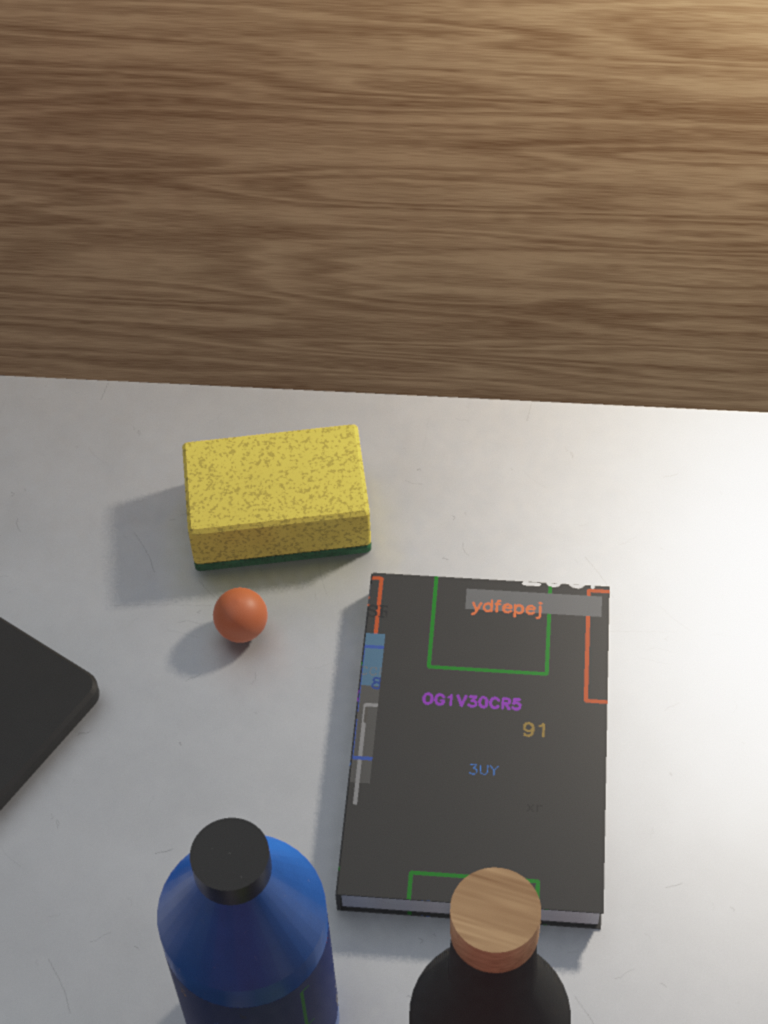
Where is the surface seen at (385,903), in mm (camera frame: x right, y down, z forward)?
(1, 181, 848)

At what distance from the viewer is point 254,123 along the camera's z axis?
47.58 inches

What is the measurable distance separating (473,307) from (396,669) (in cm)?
48.5

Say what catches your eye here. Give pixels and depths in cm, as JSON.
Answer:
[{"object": "book", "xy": [478, 745], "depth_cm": 88.3}, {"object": "bottle", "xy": [247, 931], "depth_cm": 70.1}]

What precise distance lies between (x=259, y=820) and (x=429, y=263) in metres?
0.54

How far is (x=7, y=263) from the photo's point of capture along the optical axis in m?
1.34

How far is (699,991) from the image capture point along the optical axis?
82.7 centimetres

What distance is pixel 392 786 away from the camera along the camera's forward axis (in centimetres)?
87.1

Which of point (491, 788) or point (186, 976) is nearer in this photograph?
point (186, 976)

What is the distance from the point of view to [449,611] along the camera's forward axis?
0.93 metres

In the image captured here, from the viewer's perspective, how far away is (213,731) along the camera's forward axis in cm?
91.2

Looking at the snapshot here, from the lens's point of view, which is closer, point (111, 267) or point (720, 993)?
point (720, 993)

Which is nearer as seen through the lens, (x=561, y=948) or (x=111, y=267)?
(x=561, y=948)

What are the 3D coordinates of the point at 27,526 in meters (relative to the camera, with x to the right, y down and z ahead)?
(-0.192, 0.008, 0.990)

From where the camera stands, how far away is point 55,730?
901 millimetres

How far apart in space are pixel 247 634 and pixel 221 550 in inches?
2.09

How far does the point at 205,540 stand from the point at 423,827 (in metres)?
0.19

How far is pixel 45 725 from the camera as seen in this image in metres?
0.90
